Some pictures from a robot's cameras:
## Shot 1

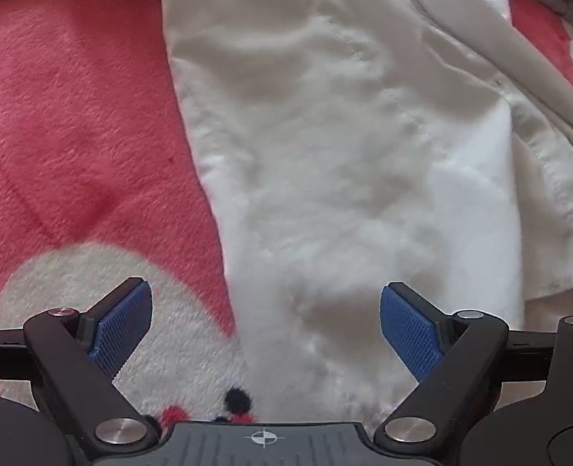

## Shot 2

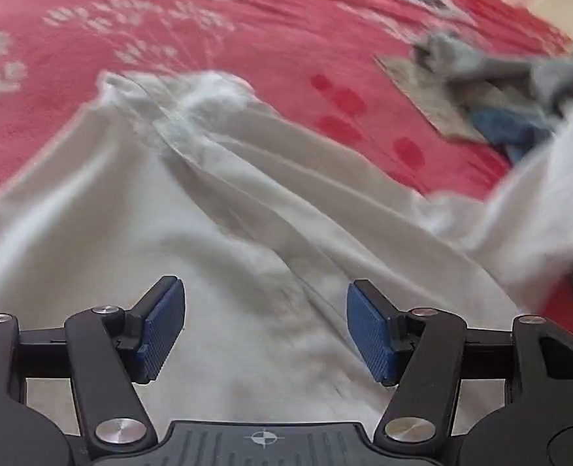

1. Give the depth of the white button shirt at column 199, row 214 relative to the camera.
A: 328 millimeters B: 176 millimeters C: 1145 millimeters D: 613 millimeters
A: 328 millimeters
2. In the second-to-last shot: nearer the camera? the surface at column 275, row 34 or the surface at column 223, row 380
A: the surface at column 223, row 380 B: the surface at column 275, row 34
A: the surface at column 223, row 380
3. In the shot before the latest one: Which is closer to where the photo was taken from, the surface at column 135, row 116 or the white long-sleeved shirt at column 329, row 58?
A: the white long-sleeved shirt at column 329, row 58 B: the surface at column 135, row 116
B: the surface at column 135, row 116
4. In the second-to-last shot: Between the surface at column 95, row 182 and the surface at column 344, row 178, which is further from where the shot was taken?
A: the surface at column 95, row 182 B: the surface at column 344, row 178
B: the surface at column 344, row 178
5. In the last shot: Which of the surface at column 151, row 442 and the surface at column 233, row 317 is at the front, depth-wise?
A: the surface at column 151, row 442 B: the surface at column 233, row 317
A: the surface at column 151, row 442
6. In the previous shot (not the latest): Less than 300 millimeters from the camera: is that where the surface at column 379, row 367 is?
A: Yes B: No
A: Yes
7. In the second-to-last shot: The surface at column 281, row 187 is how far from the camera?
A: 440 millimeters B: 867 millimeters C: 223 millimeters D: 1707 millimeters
C: 223 millimeters
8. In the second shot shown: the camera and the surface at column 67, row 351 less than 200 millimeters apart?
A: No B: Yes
B: Yes
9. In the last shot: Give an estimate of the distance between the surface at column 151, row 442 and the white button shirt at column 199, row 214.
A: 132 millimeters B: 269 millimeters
B: 269 millimeters
